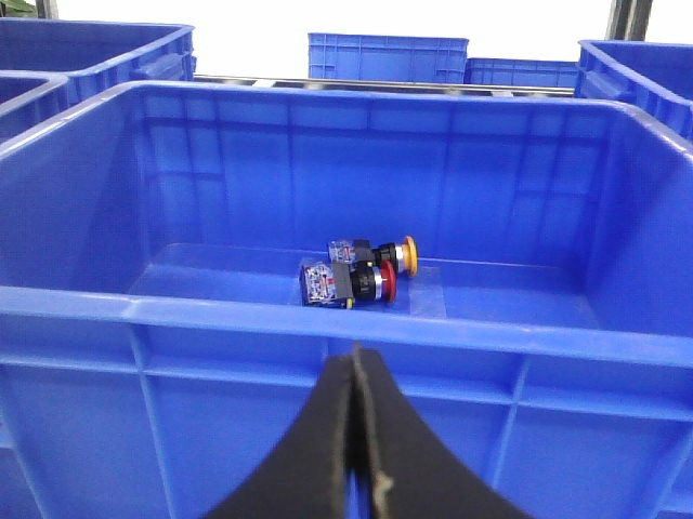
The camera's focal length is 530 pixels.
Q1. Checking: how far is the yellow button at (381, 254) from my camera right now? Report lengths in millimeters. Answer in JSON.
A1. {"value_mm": 474}

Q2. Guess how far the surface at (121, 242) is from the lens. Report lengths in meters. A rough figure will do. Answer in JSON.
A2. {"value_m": 0.45}

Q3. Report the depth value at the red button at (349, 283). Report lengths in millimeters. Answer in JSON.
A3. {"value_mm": 439}

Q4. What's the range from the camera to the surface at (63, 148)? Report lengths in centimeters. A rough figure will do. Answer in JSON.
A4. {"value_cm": 36}

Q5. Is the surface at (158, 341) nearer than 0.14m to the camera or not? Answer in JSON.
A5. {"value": false}

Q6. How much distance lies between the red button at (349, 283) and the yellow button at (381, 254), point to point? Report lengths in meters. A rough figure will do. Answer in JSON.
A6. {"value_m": 0.05}

